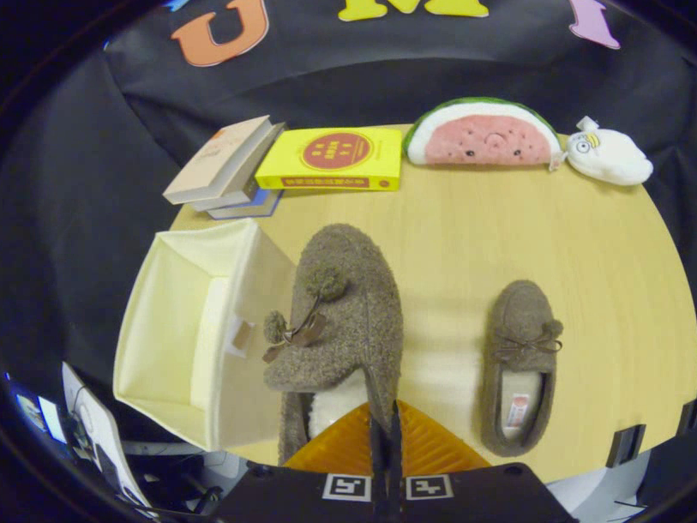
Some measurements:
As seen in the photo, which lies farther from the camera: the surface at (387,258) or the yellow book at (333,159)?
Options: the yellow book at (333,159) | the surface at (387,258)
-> the yellow book at (333,159)
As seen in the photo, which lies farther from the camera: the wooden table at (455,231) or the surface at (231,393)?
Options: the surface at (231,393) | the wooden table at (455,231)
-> the wooden table at (455,231)
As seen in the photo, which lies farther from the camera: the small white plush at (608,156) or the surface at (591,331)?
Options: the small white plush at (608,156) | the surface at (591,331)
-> the small white plush at (608,156)
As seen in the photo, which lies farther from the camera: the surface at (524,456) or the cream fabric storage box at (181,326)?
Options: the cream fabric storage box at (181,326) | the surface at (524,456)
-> the cream fabric storage box at (181,326)
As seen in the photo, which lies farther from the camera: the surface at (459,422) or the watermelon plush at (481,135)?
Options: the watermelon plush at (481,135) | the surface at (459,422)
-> the watermelon plush at (481,135)
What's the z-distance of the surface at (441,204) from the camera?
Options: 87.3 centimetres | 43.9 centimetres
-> 43.9 centimetres
